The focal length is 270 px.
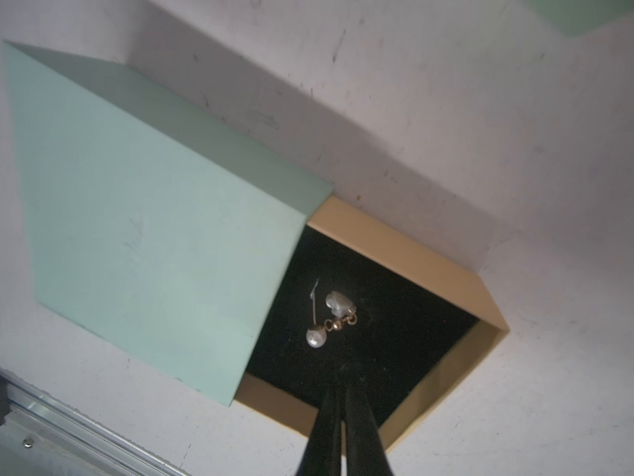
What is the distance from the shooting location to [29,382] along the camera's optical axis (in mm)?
209

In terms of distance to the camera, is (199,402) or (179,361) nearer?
(179,361)

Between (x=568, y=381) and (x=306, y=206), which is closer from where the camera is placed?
(x=306, y=206)

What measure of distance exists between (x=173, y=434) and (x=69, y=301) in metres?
0.14

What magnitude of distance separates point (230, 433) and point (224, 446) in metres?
0.02

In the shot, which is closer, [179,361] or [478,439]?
[179,361]

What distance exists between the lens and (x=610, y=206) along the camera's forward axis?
0.09m

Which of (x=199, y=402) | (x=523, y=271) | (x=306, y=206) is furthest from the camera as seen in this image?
(x=199, y=402)

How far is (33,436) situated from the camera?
244mm

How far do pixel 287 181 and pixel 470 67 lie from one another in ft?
0.21

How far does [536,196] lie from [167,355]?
148 mm

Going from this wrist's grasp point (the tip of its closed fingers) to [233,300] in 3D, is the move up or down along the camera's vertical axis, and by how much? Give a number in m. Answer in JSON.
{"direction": "up", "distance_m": 0.034}

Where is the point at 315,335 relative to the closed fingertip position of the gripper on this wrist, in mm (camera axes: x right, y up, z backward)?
(-5, 13, -22)

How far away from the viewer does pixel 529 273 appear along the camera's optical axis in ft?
0.33

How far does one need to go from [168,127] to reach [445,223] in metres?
0.10

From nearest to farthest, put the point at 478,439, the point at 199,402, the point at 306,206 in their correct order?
1. the point at 306,206
2. the point at 478,439
3. the point at 199,402

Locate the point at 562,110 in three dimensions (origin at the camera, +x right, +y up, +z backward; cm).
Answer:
(7.3, 3.5, -8.1)

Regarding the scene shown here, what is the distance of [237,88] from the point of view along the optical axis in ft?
0.31

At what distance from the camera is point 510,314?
0.351 ft

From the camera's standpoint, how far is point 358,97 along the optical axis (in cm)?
9.0

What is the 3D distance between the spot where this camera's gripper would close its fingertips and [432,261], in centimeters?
5.8

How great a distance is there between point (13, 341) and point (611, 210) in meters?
0.34

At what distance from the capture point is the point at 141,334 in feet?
0.35

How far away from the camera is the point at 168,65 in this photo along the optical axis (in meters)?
0.10

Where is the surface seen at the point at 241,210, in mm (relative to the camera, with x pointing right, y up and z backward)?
(-22, 7, -76)

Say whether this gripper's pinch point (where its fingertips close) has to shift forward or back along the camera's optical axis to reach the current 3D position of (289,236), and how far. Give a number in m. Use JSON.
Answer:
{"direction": "back", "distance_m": 0.018}

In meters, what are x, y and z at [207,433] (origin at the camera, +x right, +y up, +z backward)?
(-0.076, -0.127, -0.181)
